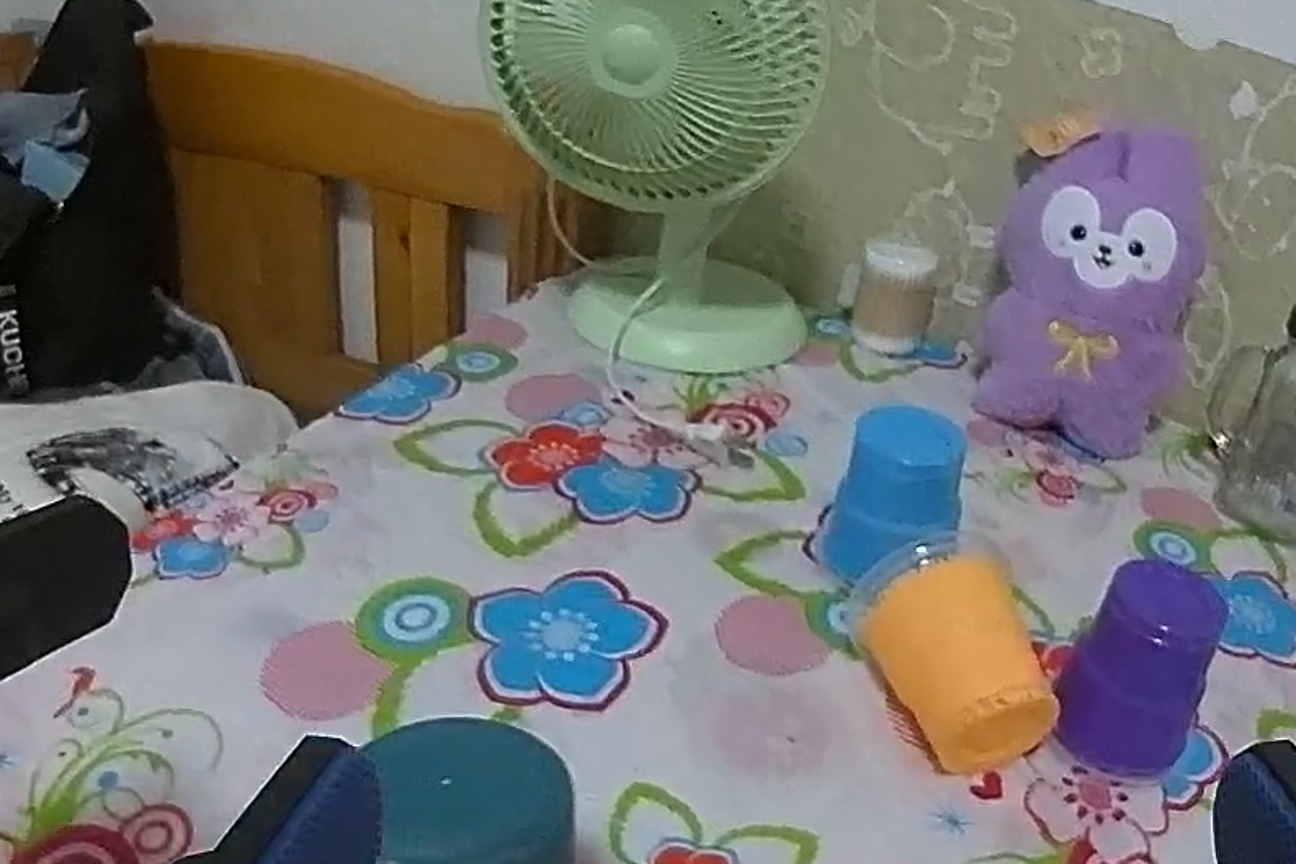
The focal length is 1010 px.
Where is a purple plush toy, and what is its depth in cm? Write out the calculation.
Pixel: (1099, 239)
Endpoints: (1005, 266), (1185, 302)
Span in pixels = √((1185 - 1005)² + (302 - 266)²) = 184 px
Real span ≈ 12.4 cm
Depth = focal length · real span / span in pixels = 1010 · 12.4 / 184 = 68.1 cm
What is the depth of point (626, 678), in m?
0.417
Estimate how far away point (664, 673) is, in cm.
42.3
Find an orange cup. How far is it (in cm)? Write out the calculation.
Pixel: (945, 637)
Endpoints: (909, 550), (995, 767)
Span in pixels = √((995 - 909)² + (767 - 550)²) = 233 px
Real span ≈ 9.7 cm
Depth = focal length · real span / span in pixels = 1010 · 9.7 / 233 = 42.0 cm
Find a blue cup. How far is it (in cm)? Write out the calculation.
Pixel: (899, 489)
Endpoints: (842, 482), (958, 520)
Span in pixels = √((958 - 842)² + (520 - 482)²) = 122 px
Real span ≈ 5.8 cm
Depth = focal length · real span / span in pixels = 1010 · 5.8 / 122 = 48.0 cm
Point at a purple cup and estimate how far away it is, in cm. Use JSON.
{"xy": [1135, 673], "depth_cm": 38.3}
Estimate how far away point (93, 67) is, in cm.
77.4
